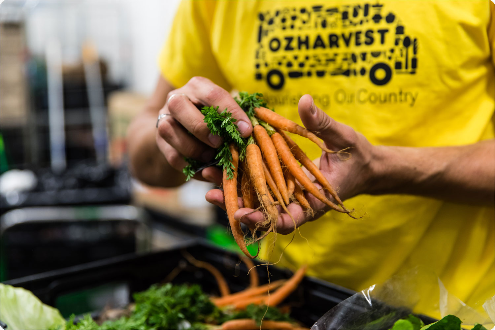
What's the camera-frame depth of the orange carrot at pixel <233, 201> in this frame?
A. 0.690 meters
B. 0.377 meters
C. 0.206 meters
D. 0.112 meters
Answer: A
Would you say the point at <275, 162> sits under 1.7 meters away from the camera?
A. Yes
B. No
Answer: A
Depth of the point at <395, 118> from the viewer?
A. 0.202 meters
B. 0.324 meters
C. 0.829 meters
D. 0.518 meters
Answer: C
